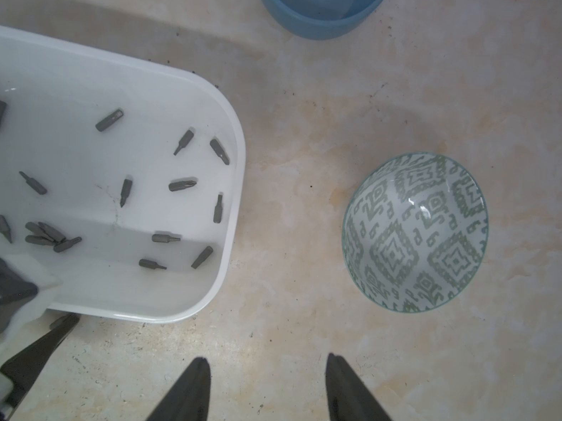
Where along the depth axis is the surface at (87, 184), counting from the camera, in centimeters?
21.2 cm from the camera.

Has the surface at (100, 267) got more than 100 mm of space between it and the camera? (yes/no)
Yes.

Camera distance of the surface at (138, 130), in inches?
8.5 in.

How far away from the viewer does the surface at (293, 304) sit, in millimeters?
Maybe 244 mm.

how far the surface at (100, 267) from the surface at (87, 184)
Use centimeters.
My estimate is 7.3 cm.

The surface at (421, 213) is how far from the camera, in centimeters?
It's about 23.6 cm away.

